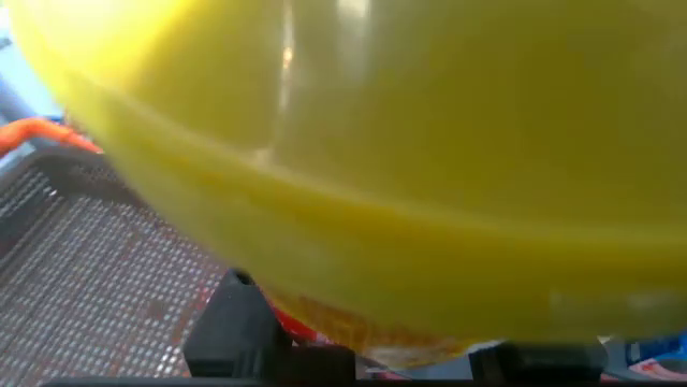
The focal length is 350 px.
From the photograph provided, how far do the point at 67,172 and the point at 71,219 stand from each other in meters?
0.068

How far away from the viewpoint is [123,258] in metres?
0.474

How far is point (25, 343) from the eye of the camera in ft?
1.359

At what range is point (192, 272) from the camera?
46.4 cm

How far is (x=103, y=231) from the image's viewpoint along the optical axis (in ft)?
1.621

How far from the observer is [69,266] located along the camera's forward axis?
1.534ft

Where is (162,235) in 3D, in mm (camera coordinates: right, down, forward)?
(-252, 52, 490)

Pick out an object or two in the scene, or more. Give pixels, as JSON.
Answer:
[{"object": "yellow lid", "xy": [375, 161]}]

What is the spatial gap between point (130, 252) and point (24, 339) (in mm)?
143

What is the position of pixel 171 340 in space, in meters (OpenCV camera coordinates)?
(-0.204, 0.168, 0.416)

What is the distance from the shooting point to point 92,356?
0.408 m

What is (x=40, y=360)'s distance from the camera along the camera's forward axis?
405 millimetres

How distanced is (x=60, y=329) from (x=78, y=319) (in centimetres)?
2.1

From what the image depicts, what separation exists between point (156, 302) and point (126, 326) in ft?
0.134

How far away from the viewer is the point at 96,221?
1.645ft
